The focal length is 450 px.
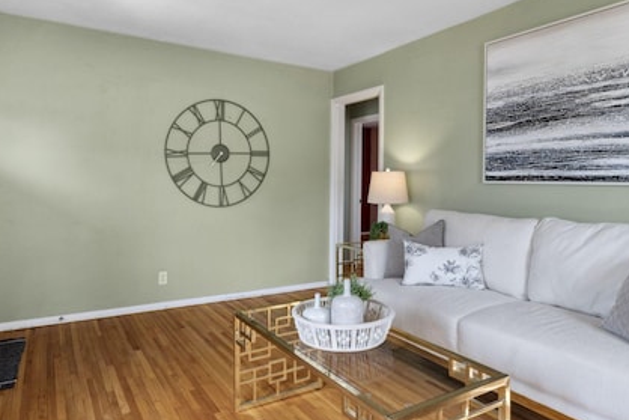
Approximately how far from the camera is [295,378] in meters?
2.38

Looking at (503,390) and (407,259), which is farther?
(407,259)

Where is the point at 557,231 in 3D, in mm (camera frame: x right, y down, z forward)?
(1332, 111, 2430)

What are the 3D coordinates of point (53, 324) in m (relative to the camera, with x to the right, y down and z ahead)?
(-1.98, 0.86, 3.49)

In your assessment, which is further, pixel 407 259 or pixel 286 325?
pixel 407 259

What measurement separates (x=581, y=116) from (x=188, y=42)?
307cm

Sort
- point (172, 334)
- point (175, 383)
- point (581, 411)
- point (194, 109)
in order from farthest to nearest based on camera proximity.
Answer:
point (194, 109), point (172, 334), point (175, 383), point (581, 411)

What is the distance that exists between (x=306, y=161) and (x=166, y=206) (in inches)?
57.4

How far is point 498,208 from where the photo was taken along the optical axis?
307 cm

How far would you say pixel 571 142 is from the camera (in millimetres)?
2604

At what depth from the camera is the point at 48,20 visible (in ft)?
11.0

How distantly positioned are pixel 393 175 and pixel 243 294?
1.81 m

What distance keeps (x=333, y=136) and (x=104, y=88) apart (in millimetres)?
2202

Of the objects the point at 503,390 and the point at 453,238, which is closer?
the point at 503,390

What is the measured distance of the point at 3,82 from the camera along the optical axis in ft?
10.6

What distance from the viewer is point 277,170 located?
4.43 metres

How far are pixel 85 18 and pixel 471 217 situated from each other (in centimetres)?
312

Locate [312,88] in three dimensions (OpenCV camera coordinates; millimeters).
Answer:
(-18, -1274, 4612)

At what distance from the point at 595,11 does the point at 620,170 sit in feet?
2.97

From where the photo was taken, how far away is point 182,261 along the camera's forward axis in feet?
13.1

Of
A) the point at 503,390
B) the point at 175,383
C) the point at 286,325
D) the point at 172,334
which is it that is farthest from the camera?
the point at 172,334

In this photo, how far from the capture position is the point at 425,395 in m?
1.41

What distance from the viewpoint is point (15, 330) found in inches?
133
